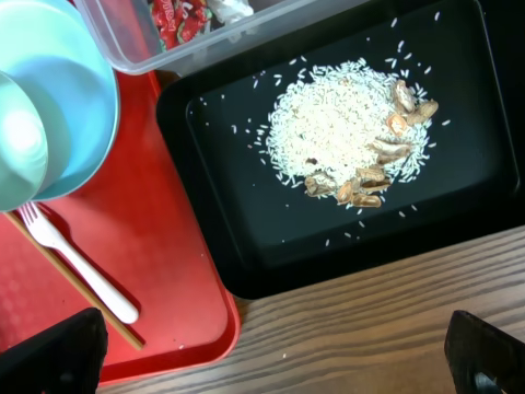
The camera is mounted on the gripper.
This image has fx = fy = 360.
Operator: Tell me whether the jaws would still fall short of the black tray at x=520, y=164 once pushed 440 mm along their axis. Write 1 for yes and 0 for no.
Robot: 0
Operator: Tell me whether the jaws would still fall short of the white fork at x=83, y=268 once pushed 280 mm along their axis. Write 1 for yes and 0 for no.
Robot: 0
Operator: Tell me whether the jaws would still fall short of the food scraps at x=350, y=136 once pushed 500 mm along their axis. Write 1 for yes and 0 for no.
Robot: 0
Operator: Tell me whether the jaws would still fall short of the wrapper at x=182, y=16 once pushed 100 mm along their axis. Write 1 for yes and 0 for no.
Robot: 1
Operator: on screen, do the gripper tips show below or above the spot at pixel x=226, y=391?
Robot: above
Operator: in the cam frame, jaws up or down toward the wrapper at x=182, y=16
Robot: up
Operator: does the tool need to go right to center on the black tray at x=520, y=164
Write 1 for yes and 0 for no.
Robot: 1
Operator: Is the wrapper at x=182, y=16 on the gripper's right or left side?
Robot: left
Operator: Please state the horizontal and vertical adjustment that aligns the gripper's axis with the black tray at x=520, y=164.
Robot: right: 194 mm and down: 23 mm
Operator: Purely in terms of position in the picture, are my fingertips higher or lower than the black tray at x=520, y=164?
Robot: lower
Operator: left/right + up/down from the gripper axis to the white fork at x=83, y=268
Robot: left: 190 mm and down: 137 mm
